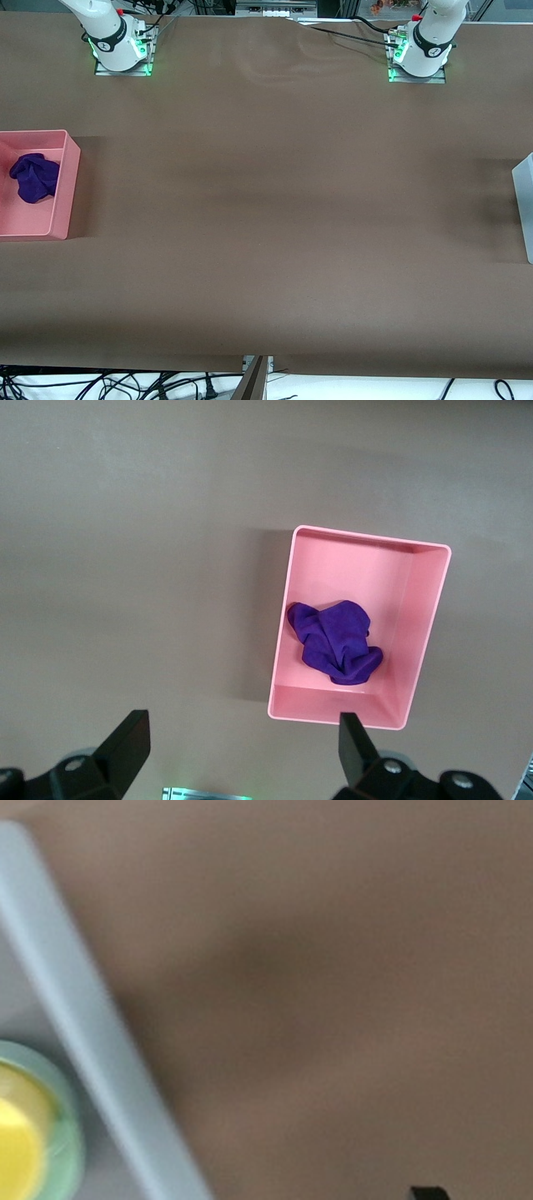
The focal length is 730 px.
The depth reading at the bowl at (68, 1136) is 426 mm.
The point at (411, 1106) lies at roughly 482 mm from the camera.
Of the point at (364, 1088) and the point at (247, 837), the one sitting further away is the point at (364, 1088).
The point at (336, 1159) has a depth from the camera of 495 mm.
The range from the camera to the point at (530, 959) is 448 mm.
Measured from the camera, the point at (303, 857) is 418 mm away.
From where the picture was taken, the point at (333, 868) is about 422 mm away.
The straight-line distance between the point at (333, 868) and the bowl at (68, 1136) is 218 mm.
